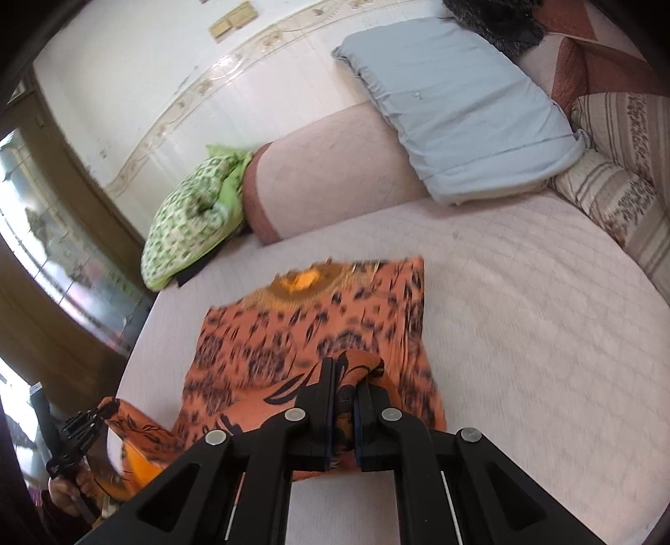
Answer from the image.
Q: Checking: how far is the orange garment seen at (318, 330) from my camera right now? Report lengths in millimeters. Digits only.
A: 390
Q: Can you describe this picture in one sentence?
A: A black gripper holds part of an orange garment with a dark floral pattern on a pale quilted surface, with cushions and pillows around it and a second gripper held by a person at the left.
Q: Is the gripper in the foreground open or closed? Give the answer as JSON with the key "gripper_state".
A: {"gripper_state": "closed"}
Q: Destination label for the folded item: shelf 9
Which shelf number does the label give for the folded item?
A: Shelf 9
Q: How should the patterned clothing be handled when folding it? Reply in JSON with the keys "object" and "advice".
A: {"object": "patterned clothing", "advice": "Pinch the fabric gently near an edge, lift it slowly, and lay it over smoothly without pulling hard on the decorated neckline."}
